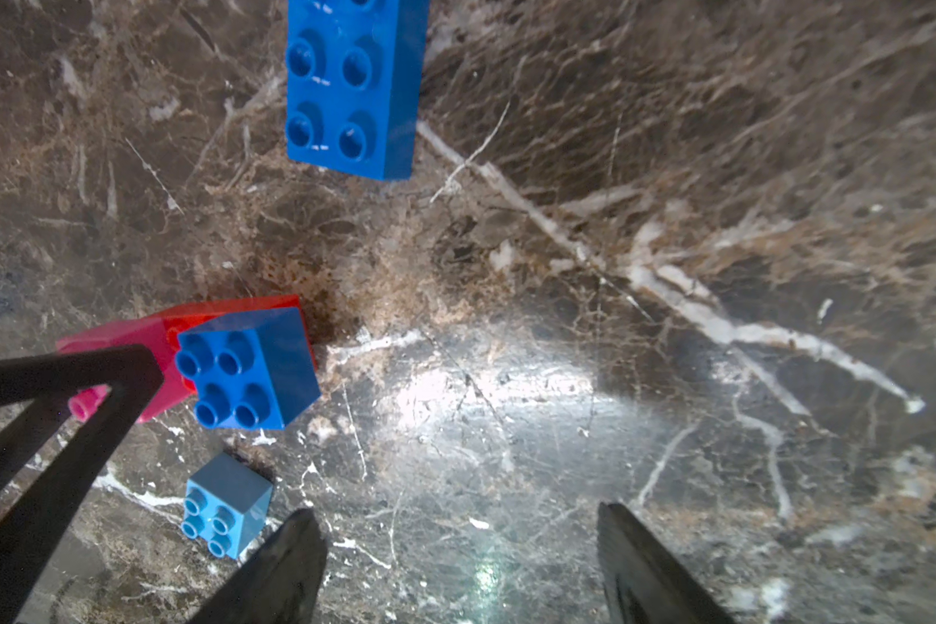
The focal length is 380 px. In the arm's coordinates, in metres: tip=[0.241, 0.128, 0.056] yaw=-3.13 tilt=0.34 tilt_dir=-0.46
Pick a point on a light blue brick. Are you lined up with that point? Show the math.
Light blue brick: pixel (225, 503)
Spot straight below the gripper: (502, 415)
Offset right in the picture ≈ -0.122 m
Offset up in the picture ≈ -0.055 m
Picture right, in the arm's axes = (cos(yaw), sin(yaw)) = (cos(-3.13), sin(-3.13)) = (-1.000, -0.012)
Picture up, in the arm's axes = (-sin(yaw), cos(yaw)) = (0.012, -1.000)
Move = offset right · picture right + offset up · picture up = -0.122 · (-1.000, -0.012) + (-0.055) · (0.012, -1.000) = (0.121, 0.056) m
New position = tip + move = (0.241, 0.128) + (0.121, 0.056) = (0.362, 0.184) m
Length of the move = √(0.121² + 0.056²) = 0.133 m
Lined up (within 0.02 m)? 0.133 ≥ 0.02, so no
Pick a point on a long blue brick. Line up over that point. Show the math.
Long blue brick: pixel (355, 71)
Spot straight below the gripper: (502, 415)
Offset right in the picture ≈ -0.038 m
Offset up in the picture ≈ 0.101 m
Picture right, in the arm's axes = (cos(yaw), sin(yaw)) = (cos(-3.13), sin(-3.13)) = (-1.000, -0.012)
Picture up, in the arm's axes = (-sin(yaw), cos(yaw)) = (0.012, -1.000)
Move = offset right · picture right + offset up · picture up = -0.038 · (-1.000, -0.012) + 0.101 · (0.012, -1.000) = (0.039, -0.101) m
New position = tip + move = (0.241, 0.128) + (0.039, -0.101) = (0.280, 0.027) m
Length of the move = √(0.039² + (-0.101)²) = 0.108 m
Already lined up (within 0.02 m)? 0.108 ≥ 0.02, so no
